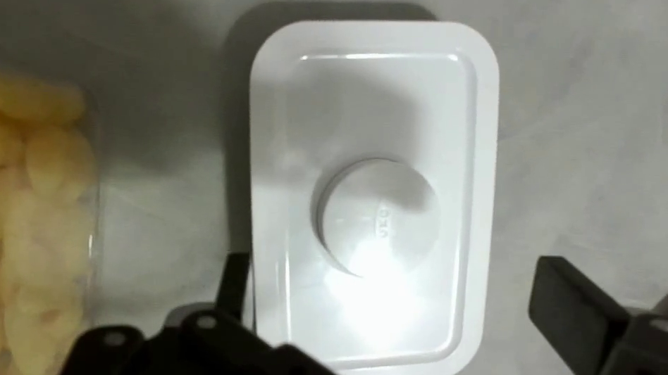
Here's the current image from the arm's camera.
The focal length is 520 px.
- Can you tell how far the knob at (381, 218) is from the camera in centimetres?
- 23.0 cm
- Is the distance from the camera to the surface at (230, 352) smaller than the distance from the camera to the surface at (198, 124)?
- yes
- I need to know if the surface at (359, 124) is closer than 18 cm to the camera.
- no
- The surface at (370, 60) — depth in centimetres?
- 23.1 cm
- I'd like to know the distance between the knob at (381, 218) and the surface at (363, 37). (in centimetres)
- 7.8 cm
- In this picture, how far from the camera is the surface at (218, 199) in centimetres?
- 24.6 cm
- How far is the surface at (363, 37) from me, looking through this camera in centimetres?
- 22.4 cm
